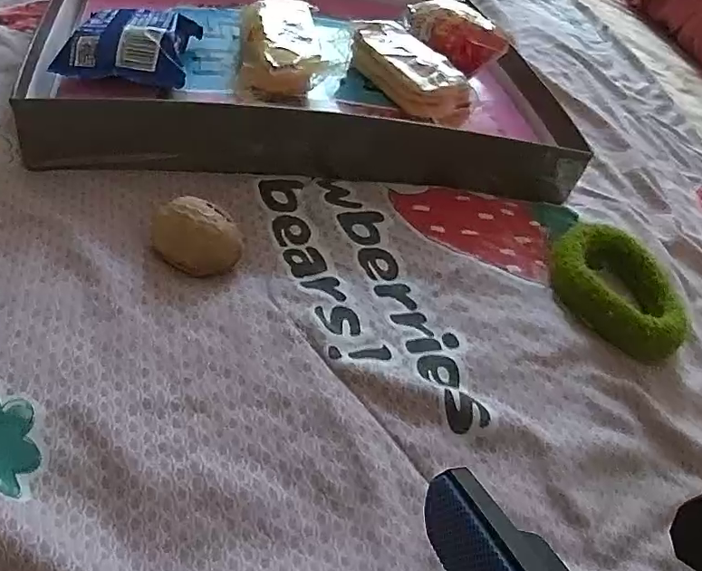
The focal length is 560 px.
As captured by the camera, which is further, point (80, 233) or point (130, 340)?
point (80, 233)

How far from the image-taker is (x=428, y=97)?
302 millimetres

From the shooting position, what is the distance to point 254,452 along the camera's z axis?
0.164 metres

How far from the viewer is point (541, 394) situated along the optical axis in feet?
0.686

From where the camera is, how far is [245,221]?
24.1cm

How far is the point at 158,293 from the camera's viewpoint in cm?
19.6

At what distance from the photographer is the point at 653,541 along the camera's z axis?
0.178m

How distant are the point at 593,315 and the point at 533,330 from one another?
0.033 metres

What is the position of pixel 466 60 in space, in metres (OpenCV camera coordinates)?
(0.081, -0.142, 0.336)

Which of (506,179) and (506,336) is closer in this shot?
(506,336)

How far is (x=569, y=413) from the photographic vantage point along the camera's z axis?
0.676ft

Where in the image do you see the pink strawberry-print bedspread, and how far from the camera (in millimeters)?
(206,506), 147 millimeters

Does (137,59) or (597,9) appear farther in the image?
(597,9)

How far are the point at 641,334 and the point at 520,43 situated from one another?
0.333m

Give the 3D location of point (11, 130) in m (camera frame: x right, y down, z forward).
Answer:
(-0.165, -0.081, 0.236)

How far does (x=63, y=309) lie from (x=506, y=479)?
0.544 feet

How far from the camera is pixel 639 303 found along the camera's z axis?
270 mm

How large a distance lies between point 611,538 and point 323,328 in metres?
0.135
